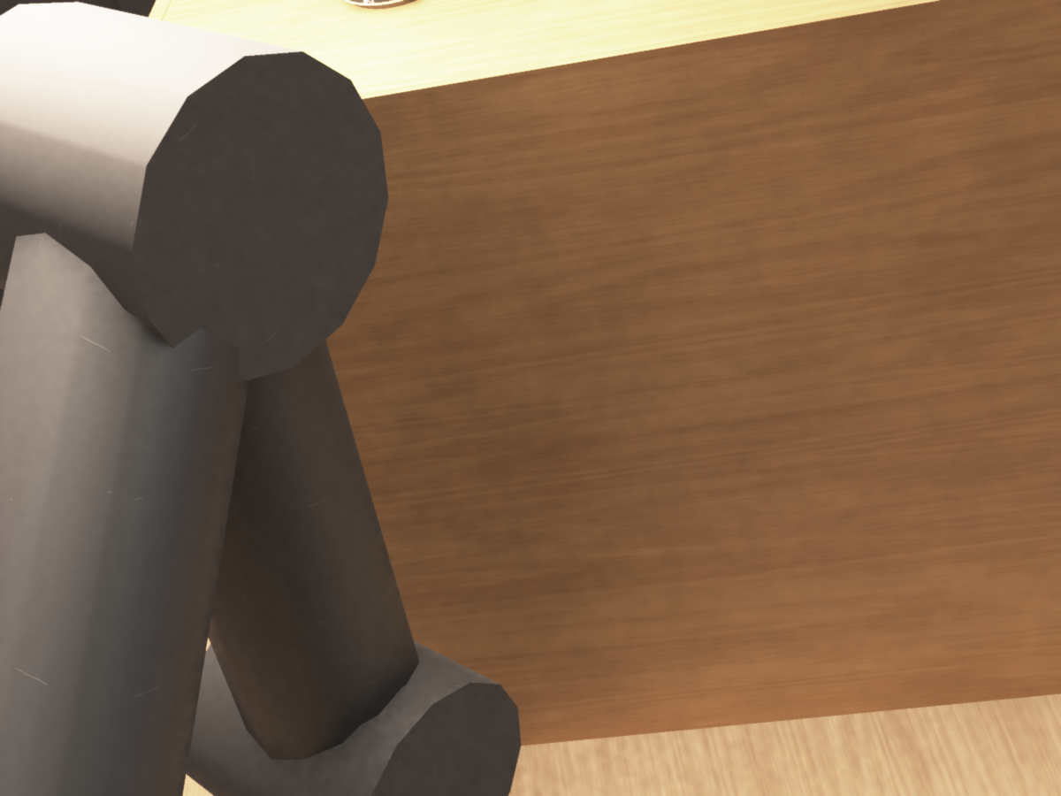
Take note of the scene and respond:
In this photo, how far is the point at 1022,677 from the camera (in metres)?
0.808

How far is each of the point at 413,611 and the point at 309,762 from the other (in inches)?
7.22

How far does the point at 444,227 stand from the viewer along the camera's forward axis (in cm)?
61.8

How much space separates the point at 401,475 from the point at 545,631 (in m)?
0.136

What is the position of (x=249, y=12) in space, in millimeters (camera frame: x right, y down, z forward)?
(-125, -172, 658)

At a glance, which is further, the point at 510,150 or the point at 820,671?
the point at 820,671

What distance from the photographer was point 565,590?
77.1cm

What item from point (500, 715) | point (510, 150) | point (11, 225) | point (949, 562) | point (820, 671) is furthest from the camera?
point (820, 671)

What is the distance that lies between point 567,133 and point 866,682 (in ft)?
1.273

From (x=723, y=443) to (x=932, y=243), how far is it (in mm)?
141

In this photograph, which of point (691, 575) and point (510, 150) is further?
point (691, 575)

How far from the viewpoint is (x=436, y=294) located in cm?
64.2

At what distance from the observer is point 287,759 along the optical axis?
61.6 cm

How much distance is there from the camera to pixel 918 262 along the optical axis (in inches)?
24.52

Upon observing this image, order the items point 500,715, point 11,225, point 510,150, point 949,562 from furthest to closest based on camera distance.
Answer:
1. point 949,562
2. point 500,715
3. point 510,150
4. point 11,225

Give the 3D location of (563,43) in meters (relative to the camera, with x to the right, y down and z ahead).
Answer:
(0.013, -0.139, 0.577)

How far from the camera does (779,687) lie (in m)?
0.821

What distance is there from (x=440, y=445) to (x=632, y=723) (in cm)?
24.1

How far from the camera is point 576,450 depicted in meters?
0.703

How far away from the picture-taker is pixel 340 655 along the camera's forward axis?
1.907 feet

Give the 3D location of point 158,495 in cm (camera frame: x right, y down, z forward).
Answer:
(-10.9, 2.9, 43.2)

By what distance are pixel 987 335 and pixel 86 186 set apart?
397mm
